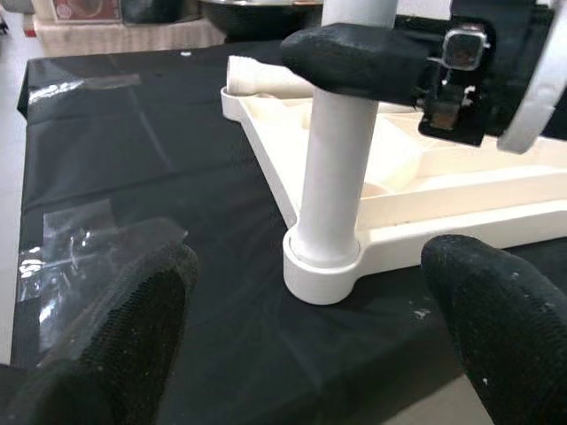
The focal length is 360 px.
Query: Between pixel (152, 162) and pixel (42, 295), what's closest to the camera?
Result: pixel (42, 295)
Query: please estimate depth for pixel (81, 13)
Result: It's roughly 94.3 centimetres from the lens.
Query: What's the depth to pixel (38, 377)?
Result: Its depth is about 5.3 centimetres.
Query: Can you estimate how far pixel (42, 295) is from pixel (388, 25)?
Result: 27.1 centimetres
Query: Give the depth of pixel (189, 27) relative to the camera.
Result: 104.5 centimetres, roughly.
